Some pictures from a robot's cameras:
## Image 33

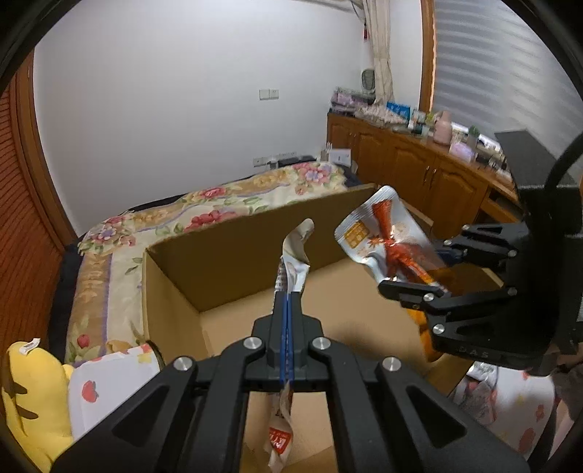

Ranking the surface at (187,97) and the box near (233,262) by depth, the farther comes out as the surface at (187,97).
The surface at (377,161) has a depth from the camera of 157 centimetres.
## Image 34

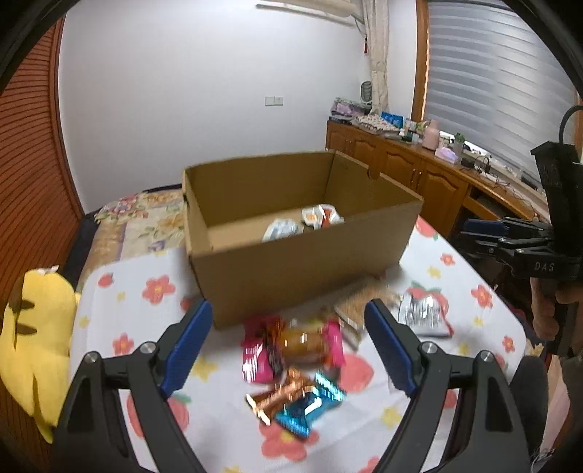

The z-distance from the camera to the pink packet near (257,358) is 22 centimetres.
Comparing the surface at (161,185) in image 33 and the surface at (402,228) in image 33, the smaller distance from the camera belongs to the surface at (402,228) in image 33.
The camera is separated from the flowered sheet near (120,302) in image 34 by 25 centimetres.
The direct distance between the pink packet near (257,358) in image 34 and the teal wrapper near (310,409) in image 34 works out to 8 centimetres.
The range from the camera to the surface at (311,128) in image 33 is 193 centimetres.
